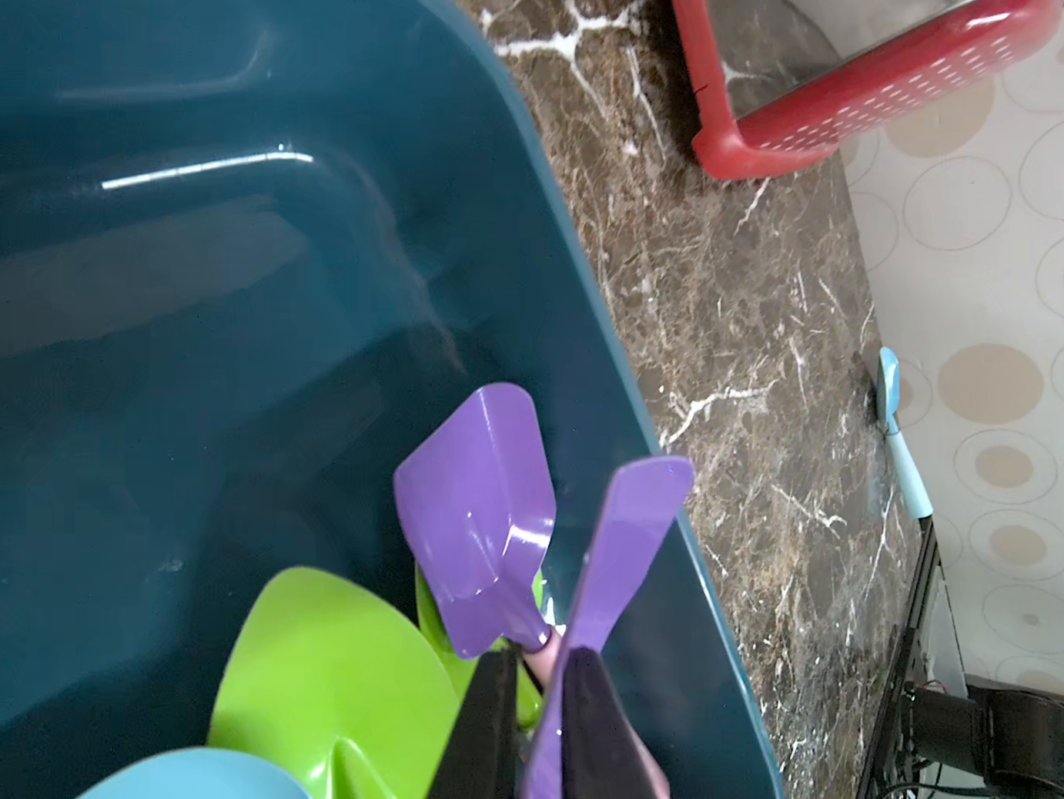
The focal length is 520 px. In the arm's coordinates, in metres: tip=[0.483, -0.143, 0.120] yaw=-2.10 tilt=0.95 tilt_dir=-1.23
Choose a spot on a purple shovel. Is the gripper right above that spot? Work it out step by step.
Purple shovel: pixel (474, 488)
Going straight down, the gripper lands at: (360, 607)
Error right in the picture ≈ 0.039 m
Error up in the picture ≈ 0.032 m
Picture right, in the arm's axes = (cos(yaw), sin(yaw)) = (cos(-2.10), sin(-2.10)) = (-0.505, -0.863)
Picture up, in the arm's axes = (-sin(yaw), cos(yaw)) = (0.863, -0.505)
Move = error right · picture right + error up · picture up = 0.039 · (-0.505, -0.863) + 0.032 · (0.863, -0.505) = (0.008, -0.050) m
New position = tip + move = (0.483, -0.143) + (0.008, -0.050) = (0.491, -0.193) m
Length of the move = √(0.008² + (-0.050)²) = 0.051 m
Lined up (within 0.02 m)? 0.051 ≥ 0.02, so no
